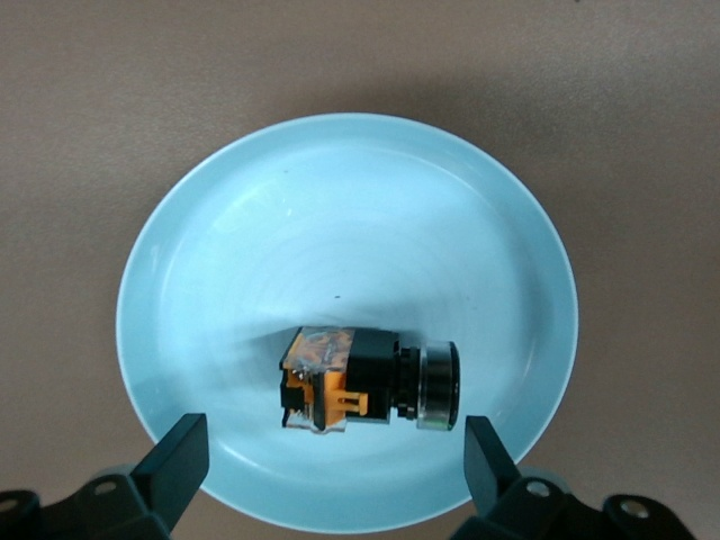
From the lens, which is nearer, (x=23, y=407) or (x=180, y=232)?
(x=180, y=232)

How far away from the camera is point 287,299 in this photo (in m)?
0.185

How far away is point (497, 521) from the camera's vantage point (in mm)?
87

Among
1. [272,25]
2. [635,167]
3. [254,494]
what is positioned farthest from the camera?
[254,494]

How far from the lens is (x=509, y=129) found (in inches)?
6.80

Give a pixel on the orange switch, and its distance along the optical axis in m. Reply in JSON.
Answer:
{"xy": [372, 381], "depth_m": 0.159}

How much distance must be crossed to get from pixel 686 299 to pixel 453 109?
0.141m

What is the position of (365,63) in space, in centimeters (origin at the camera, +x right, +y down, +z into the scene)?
(0.1, -7.9, 16.2)

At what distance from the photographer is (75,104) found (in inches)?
6.32

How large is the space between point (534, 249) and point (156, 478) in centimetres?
15.2

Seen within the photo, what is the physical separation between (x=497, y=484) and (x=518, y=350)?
0.286 ft

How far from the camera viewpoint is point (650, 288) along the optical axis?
19.7 cm

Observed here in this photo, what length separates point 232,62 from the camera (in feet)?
0.523

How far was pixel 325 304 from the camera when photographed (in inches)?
7.33

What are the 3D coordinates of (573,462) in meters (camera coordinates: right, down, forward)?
(0.109, 0.098, 0.225)

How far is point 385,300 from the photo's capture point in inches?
7.36

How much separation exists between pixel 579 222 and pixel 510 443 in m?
0.104

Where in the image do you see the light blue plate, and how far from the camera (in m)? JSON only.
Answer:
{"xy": [338, 215], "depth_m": 0.173}

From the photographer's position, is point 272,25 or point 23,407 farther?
point 23,407
